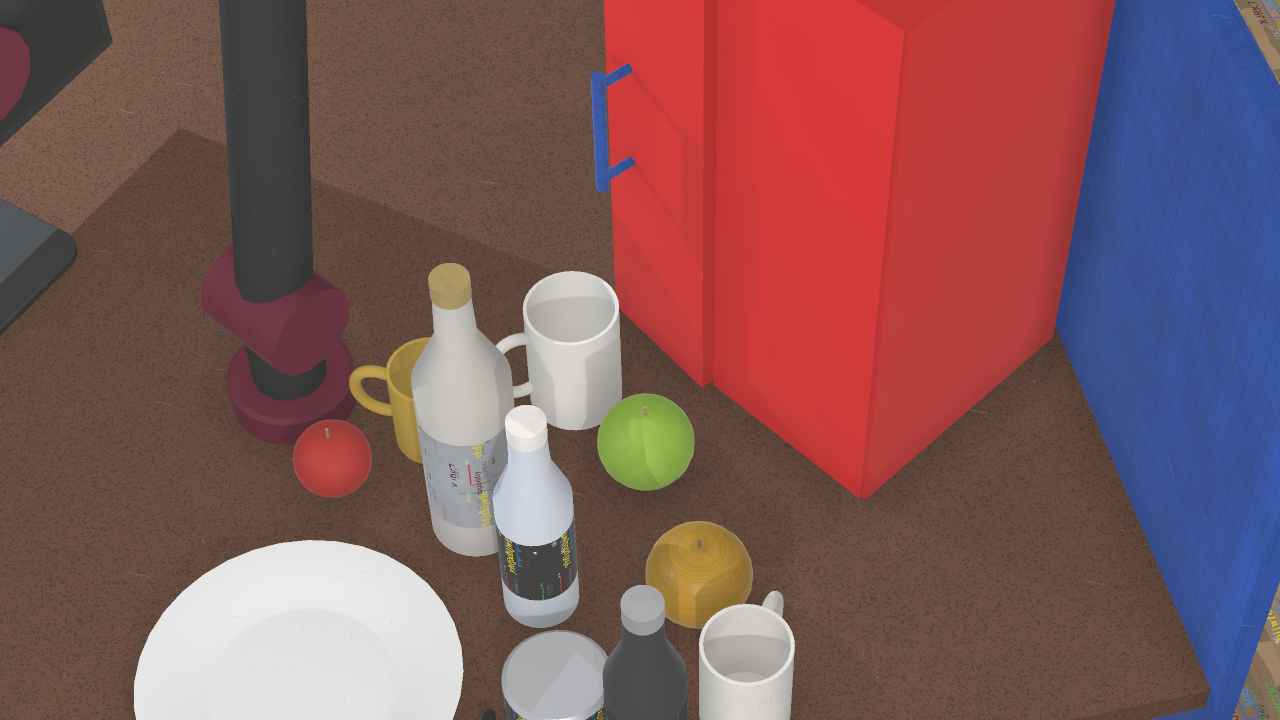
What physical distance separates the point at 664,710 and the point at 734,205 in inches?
15.64

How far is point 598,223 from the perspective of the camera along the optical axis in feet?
7.088

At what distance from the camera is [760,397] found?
199.5 cm

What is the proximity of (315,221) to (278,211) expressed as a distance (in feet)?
1.088

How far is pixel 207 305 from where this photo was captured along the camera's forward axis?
194.2 centimetres

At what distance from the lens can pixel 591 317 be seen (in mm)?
2014

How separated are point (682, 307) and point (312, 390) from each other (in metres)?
0.315

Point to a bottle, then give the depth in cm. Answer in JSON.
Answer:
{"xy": [461, 416], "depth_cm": 179.5}

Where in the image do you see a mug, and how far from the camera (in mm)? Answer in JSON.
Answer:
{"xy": [747, 657], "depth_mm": 1848}

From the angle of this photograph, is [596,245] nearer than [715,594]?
No

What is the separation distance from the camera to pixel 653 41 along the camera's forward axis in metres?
1.784

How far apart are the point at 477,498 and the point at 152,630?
273 millimetres

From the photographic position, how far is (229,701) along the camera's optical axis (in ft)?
6.093

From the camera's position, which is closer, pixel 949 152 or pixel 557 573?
pixel 949 152

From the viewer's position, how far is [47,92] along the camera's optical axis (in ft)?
7.011

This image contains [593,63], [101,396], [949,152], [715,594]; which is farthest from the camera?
[593,63]

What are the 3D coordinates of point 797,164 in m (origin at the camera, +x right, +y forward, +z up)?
(0.114, 1.745, 0.141)

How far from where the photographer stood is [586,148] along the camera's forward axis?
87.31 inches

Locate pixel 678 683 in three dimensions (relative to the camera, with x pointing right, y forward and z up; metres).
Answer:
(0.027, 1.696, -0.227)
